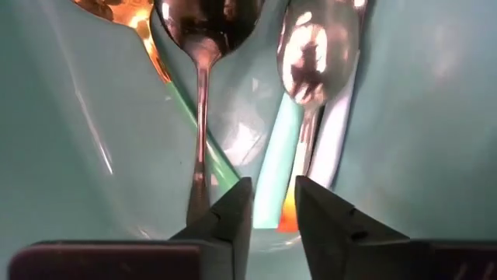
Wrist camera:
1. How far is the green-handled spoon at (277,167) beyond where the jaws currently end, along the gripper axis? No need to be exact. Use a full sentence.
In the gripper's forward direction, the gap from the tips to the green-handled spoon at (277,167) measures 4 cm.
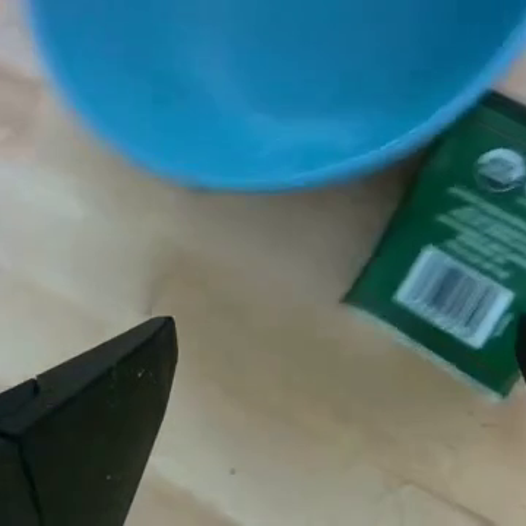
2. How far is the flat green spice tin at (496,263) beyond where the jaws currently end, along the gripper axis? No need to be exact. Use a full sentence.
In the gripper's forward direction, the gap from the tips to the flat green spice tin at (496,263) measures 4 cm.
